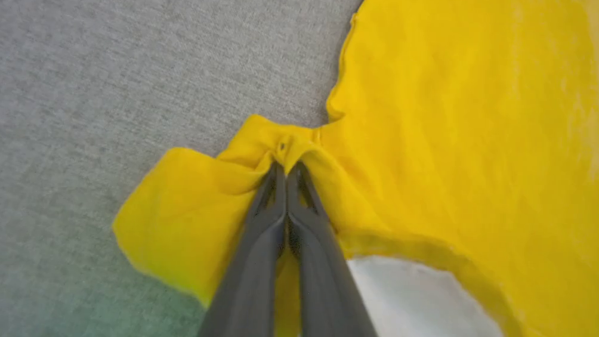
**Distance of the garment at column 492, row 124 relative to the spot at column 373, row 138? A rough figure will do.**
Approximately 68 mm

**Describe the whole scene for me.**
A dark two-fingered gripper is pinching a bunched-up part of a bright yellow cloth. The cloth lies over a grey surface and spreads toward the right side of the view. A smooth white area shows near the bottom, to the right of the fingers.

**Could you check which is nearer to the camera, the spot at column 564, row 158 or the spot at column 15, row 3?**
The spot at column 15, row 3

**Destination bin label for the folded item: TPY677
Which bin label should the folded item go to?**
TPY677

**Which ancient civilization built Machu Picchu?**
The Inca built Machu Picchu.

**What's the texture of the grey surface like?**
Fine, speckled, fabric-like weave

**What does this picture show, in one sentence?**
A close-up of dark gripper fingers pinching a fold of yellow fabric on a grey surface.

